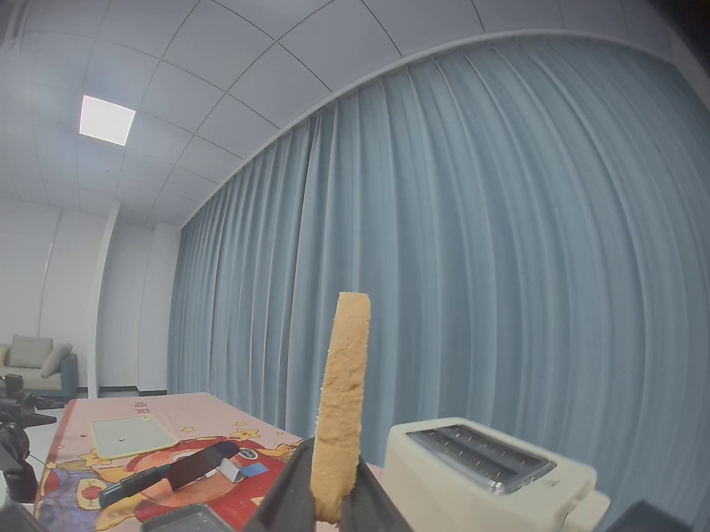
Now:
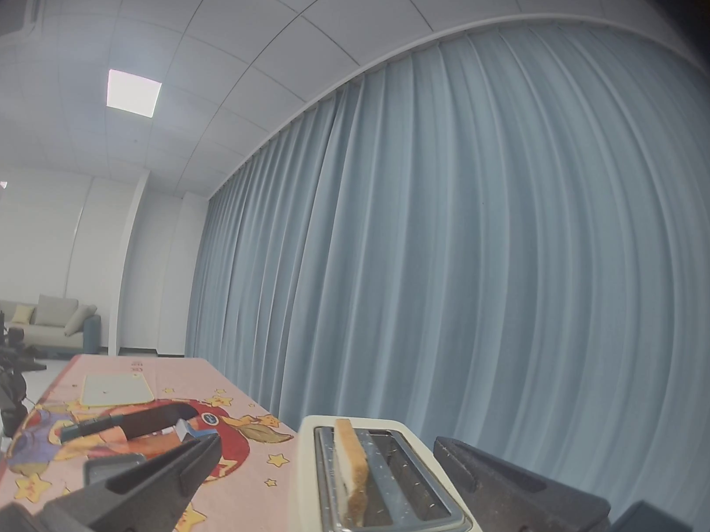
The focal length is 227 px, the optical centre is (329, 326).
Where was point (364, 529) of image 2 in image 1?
[506, 480]
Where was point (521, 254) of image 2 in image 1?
[505, 263]
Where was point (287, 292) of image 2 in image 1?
[280, 317]
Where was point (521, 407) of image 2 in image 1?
[522, 395]
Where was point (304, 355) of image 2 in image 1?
[306, 377]
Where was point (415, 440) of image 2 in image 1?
[481, 427]
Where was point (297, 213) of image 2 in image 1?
[283, 238]
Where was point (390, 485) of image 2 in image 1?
[494, 455]
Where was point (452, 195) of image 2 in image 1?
[437, 215]
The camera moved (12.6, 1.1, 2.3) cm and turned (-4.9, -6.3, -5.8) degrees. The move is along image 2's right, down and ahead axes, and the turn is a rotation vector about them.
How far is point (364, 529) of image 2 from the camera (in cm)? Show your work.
Match in image 1: (506, 480)
Lens distortion: too large to triangulate
Depth ~ 10.5 cm
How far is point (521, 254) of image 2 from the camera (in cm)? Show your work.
Match in image 1: (505, 263)
Lens distortion: too large to triangulate
Depth ~ 56.9 cm
